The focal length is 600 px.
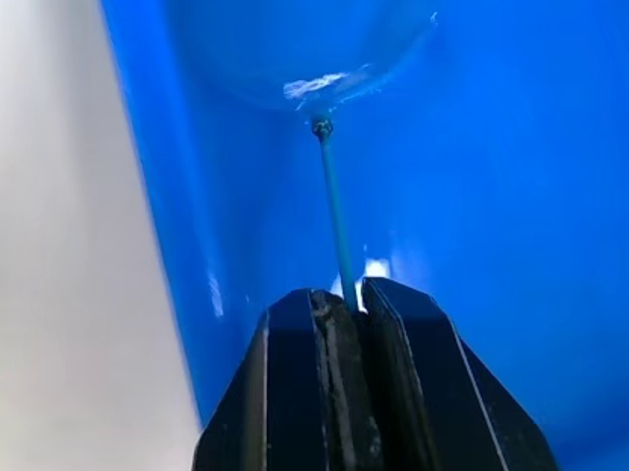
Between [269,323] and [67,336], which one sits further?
[67,336]

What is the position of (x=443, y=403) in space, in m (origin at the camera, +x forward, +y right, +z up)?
(0.062, 0.013, -0.018)

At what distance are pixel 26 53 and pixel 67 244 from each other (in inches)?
2.08

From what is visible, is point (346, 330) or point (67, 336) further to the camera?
point (67, 336)

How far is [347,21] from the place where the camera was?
0.153m

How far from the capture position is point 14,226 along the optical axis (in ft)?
0.494

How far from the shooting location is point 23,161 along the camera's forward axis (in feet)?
0.498

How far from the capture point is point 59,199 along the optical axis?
5.92 inches

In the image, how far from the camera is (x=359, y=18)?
0.155 metres

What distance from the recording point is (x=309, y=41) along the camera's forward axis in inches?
5.91

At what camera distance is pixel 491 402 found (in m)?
0.064

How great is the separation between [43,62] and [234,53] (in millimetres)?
52

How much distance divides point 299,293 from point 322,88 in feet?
0.268

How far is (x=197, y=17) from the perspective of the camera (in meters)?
0.147

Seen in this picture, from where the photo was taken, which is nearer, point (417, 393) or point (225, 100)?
point (417, 393)

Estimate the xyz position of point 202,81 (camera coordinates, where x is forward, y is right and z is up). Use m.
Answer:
(0.148, -0.028, 0.039)

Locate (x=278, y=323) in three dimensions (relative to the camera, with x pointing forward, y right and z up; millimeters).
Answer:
(71, -4, -11)

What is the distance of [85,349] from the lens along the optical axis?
5.91 inches

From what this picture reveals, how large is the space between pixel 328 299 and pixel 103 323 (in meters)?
0.091

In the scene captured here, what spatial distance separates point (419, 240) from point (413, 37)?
0.177 feet
